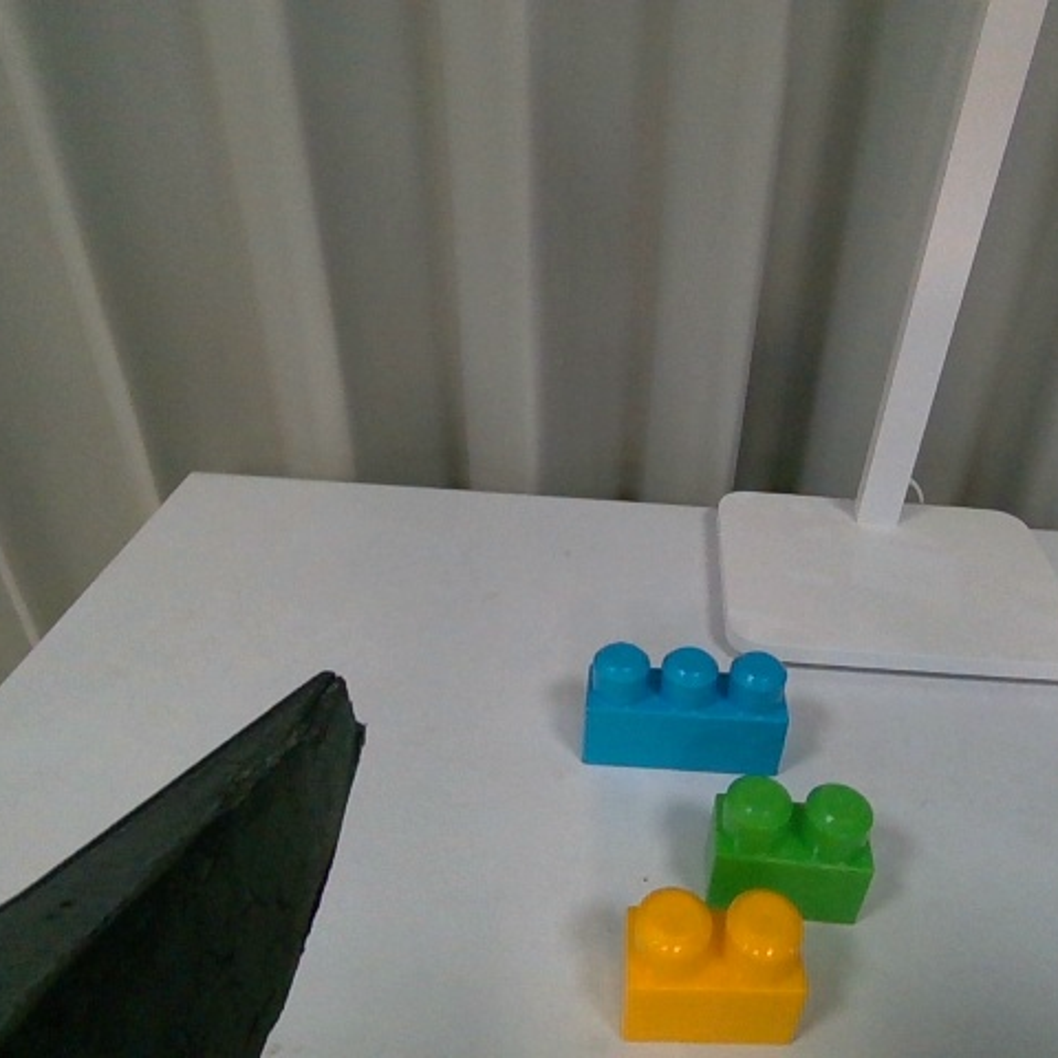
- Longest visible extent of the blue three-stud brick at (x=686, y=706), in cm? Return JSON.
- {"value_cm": 9.3}
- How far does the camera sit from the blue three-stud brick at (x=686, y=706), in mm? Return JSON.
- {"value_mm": 406}
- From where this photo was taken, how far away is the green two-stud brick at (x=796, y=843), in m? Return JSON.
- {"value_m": 0.348}
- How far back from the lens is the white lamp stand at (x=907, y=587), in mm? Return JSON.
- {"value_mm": 557}
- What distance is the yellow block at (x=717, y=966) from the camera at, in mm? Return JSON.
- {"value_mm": 301}
